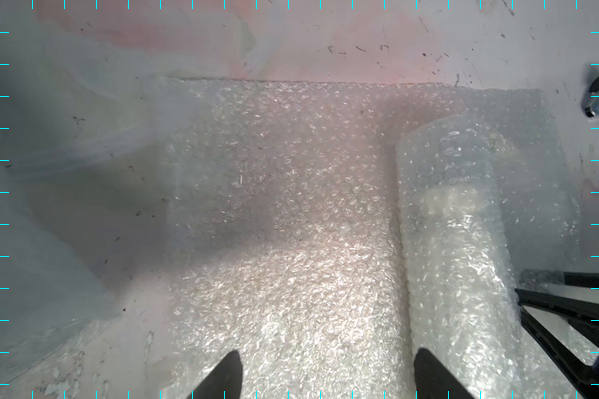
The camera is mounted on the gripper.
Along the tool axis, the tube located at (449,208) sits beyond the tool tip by 11 cm.
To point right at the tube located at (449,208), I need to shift 10 cm to the right and 1 cm up.
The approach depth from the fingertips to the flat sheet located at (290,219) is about 12 cm.
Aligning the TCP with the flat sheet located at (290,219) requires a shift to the left.
